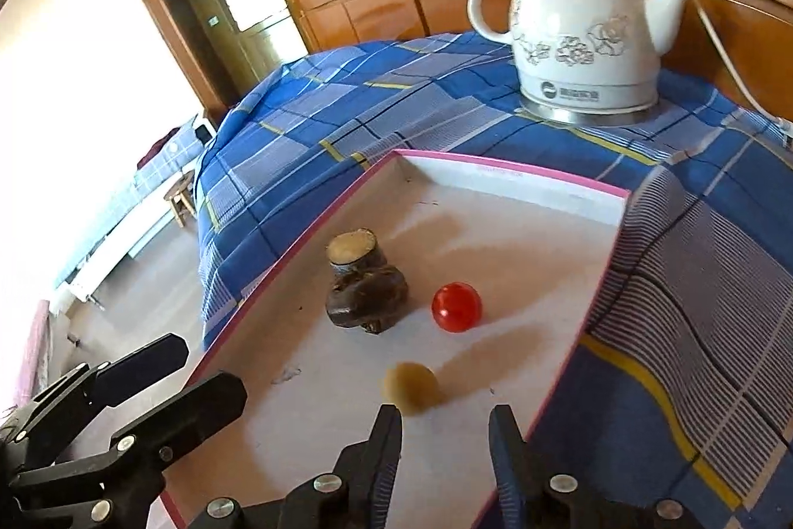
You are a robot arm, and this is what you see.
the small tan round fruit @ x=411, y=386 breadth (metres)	0.027
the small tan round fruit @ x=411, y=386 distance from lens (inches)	6.4
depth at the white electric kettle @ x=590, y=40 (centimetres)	21.4
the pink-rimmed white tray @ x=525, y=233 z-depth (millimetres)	221
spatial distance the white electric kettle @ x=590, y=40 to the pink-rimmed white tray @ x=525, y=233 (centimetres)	19.0
